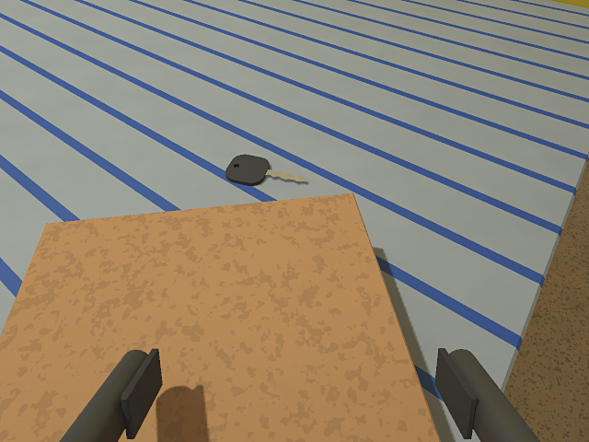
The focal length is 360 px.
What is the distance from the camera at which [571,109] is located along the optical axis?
0.293 m

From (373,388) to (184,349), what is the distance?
0.208 ft

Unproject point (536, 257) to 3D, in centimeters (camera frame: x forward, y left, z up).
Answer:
(19.7, -13.0, -2.0)

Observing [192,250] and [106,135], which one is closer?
[192,250]

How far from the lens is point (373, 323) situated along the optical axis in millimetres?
130

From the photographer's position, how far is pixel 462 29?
0.396 meters

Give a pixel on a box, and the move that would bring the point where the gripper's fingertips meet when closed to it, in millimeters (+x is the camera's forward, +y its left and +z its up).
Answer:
(221, 324), offset (24, 27, 5)

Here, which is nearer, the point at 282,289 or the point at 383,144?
the point at 282,289

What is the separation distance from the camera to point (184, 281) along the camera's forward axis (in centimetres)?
14.1

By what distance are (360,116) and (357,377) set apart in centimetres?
21.6

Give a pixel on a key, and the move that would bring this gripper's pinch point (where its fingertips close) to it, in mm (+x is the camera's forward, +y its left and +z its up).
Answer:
(256, 171), offset (133, 26, 74)

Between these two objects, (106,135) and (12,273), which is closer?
(12,273)

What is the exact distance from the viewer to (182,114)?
0.944 ft

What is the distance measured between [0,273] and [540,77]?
1.403 feet

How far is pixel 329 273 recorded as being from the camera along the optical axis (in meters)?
0.144

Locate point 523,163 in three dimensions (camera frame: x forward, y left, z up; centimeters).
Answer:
(24.8, -15.6, 3.9)

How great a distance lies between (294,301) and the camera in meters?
0.136

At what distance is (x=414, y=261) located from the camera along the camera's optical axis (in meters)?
0.195

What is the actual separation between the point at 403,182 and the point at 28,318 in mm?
205
